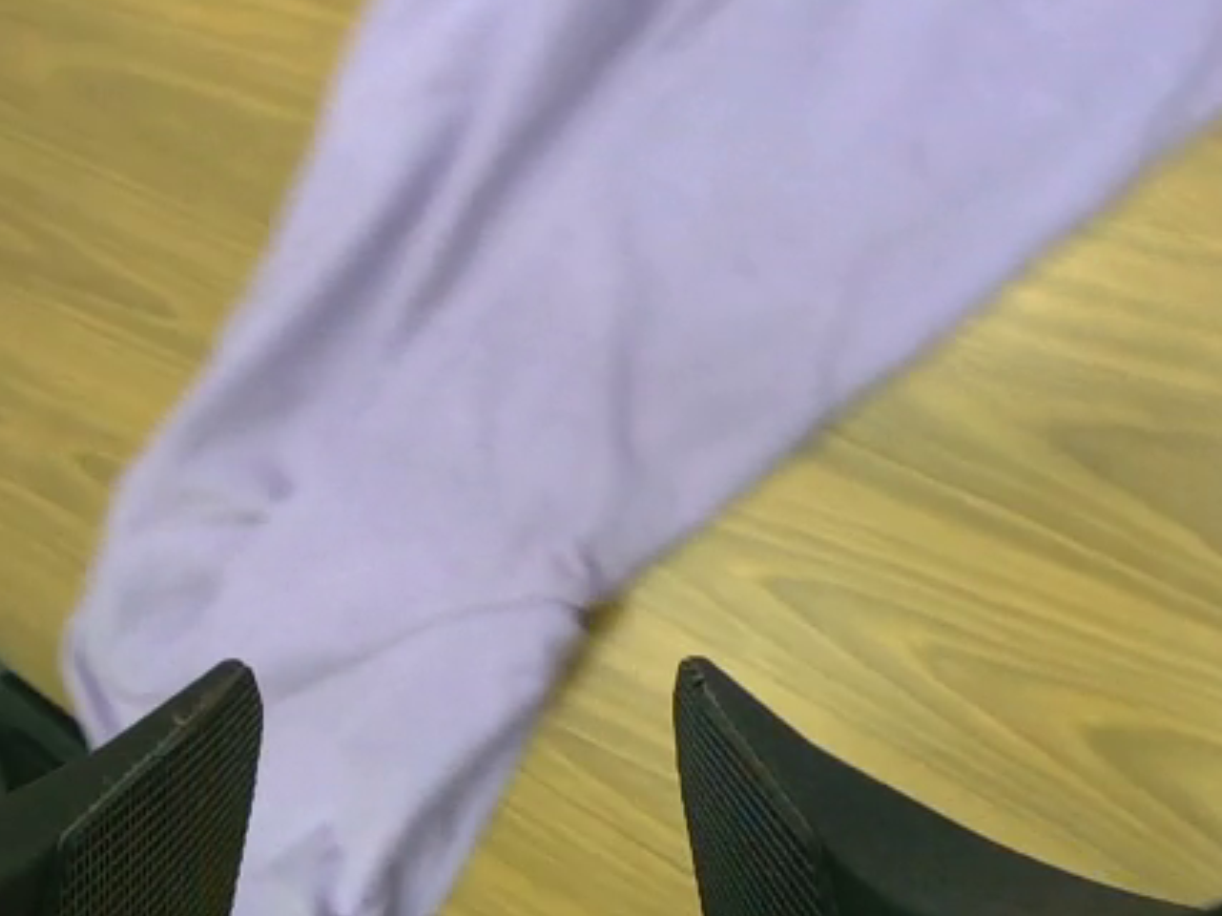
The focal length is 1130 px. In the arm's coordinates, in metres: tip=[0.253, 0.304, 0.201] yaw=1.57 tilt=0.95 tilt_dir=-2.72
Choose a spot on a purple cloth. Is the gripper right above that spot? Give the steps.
Purple cloth: pixel (699, 124)
Where the gripper would land: (825, 585)
Error right in the picture ≈ -0.031 m
Error up in the picture ≈ 0.128 m
Picture right, in the arm's axes = (cos(yaw), sin(yaw)) = (cos(1.57), sin(1.57)) = (0.001, 1.000)
Picture up, in the arm's axes = (-sin(yaw), cos(yaw)) = (-1.000, 0.001)
Move = error right × picture right + error up × picture up = -0.031 × (0.001, 1.000) + 0.128 × (-1.000, 0.001) = (-0.128, -0.031) m
Target = tip + move = (0.253, 0.304) + (-0.128, -0.031) = (0.125, 0.273) m
Length of the move = √((-0.128)² + (-0.031)²) = 0.132 m
Lined up (within 0.02 m)? 0.132 ≥ 0.02, so no
